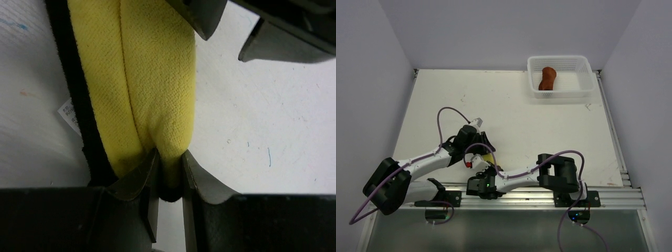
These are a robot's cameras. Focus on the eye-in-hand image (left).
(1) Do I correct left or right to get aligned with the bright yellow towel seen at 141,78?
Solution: For the bright yellow towel seen at 141,78, it's left.
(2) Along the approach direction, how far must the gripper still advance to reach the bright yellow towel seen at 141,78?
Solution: 16 mm from the fingertips.
